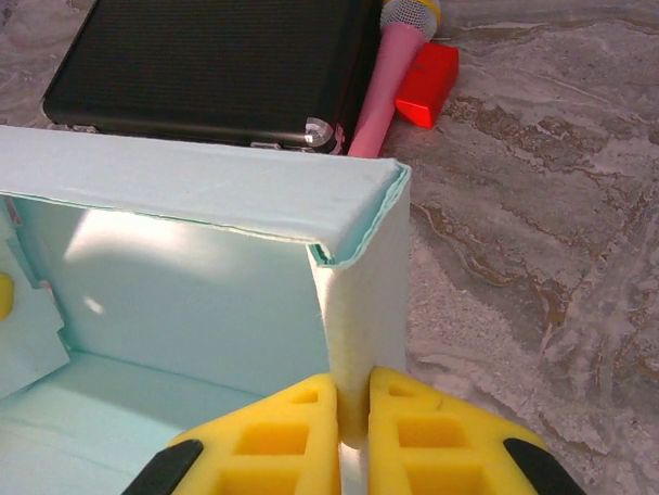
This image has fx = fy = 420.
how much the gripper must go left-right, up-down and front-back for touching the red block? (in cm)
right by 6.2 cm, up by 3.8 cm, forward by 28.2 cm
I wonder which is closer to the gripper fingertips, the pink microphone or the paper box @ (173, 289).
the paper box
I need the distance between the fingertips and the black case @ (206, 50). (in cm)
35.0 cm
